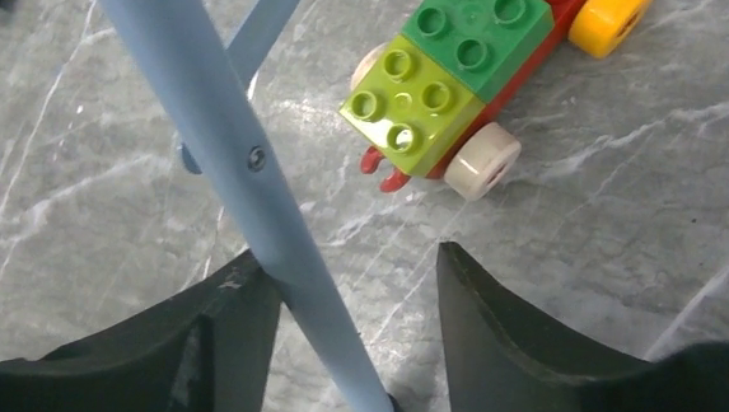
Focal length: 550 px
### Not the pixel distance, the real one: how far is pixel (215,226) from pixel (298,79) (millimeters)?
approx. 76 mm

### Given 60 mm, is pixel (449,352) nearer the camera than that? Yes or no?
no

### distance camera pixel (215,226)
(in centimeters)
approx. 25.2 cm

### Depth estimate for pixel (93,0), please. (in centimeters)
approx. 28.3 cm

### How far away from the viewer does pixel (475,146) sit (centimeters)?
approx. 18.0 cm

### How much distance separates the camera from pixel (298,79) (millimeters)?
approx. 235 mm

